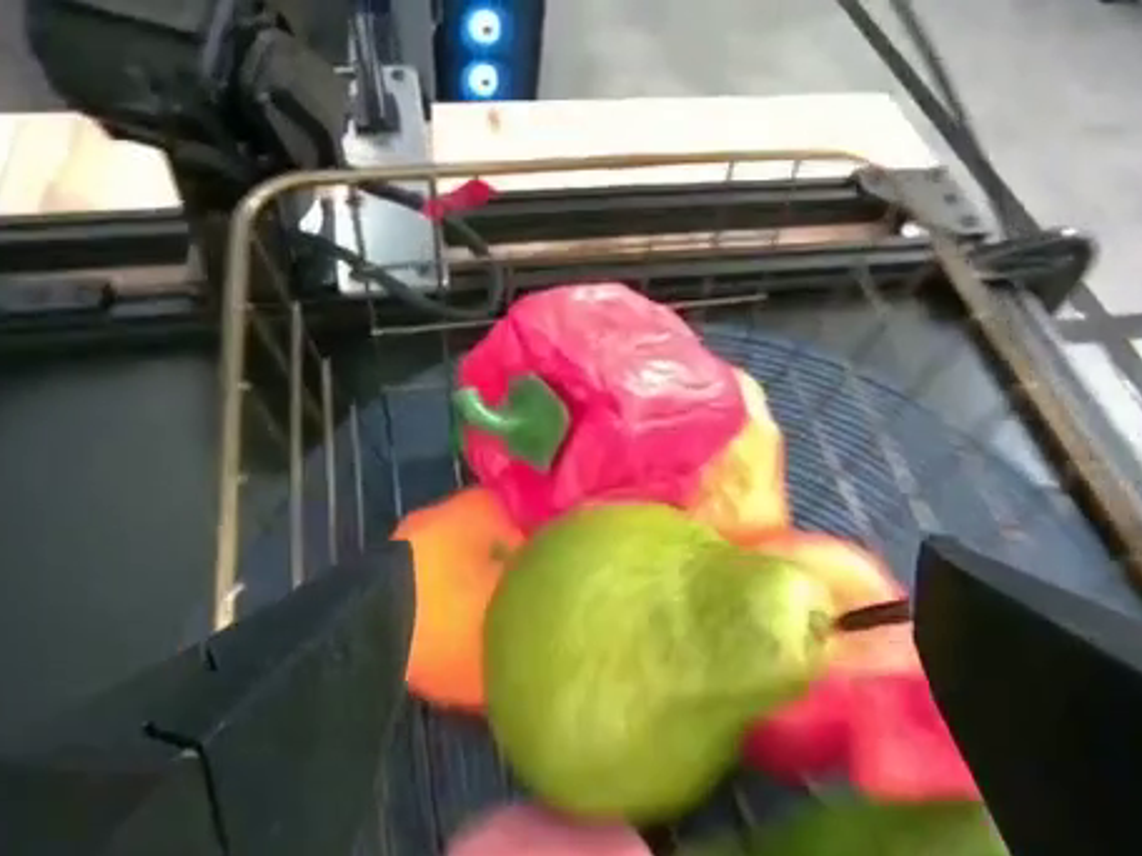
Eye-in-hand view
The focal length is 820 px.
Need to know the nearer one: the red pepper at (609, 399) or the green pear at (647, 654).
The green pear is closest.
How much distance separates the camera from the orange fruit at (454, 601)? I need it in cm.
Depth: 22.1cm.
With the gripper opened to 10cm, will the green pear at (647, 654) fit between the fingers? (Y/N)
Y
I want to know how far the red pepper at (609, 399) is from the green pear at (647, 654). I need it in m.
About 0.062m, straight-line.
